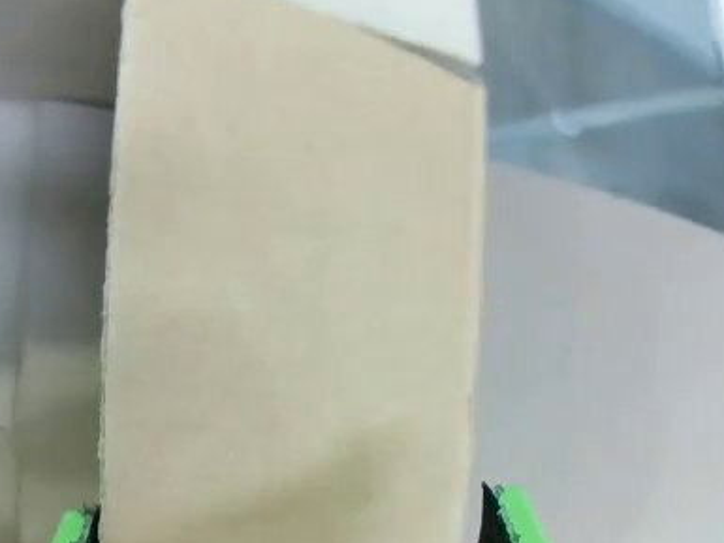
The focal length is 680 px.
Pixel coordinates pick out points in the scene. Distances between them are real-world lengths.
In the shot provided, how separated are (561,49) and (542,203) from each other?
1404mm

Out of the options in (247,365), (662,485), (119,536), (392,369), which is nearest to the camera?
(119,536)

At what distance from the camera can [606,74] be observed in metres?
1.717

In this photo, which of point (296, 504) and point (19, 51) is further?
point (19, 51)

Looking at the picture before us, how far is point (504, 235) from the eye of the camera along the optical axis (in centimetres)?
36.3

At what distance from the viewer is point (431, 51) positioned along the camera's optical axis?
20.0 centimetres

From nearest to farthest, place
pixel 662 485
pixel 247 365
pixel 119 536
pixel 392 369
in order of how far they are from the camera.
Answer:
pixel 119 536, pixel 247 365, pixel 392 369, pixel 662 485

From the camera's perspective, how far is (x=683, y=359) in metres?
0.457

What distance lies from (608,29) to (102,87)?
71.33 inches

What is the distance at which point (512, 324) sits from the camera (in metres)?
0.364

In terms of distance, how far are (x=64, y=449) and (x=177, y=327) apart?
0.420 ft

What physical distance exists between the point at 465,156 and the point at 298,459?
10.2cm

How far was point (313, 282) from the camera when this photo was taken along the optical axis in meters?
0.159

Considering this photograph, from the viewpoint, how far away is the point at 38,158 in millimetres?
228

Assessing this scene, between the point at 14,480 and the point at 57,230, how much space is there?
0.306 ft

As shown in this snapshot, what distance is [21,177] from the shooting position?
0.738 ft

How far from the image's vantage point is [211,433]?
140 mm

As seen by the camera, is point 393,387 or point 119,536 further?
point 393,387

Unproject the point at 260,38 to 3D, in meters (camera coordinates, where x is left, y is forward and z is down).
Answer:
(0.022, 0.153, -0.055)

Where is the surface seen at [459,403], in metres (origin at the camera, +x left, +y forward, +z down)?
(-0.029, 0.195, 0.037)

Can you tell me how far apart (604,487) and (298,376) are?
1.061 feet

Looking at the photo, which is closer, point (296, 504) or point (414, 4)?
point (296, 504)

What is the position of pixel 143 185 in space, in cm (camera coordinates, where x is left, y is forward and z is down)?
(4.3, 13.1, -1.8)
